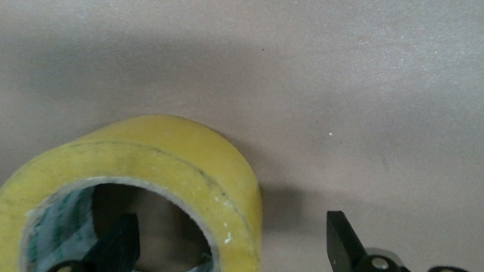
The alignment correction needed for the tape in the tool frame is 1.9 cm left and 4.6 cm up.
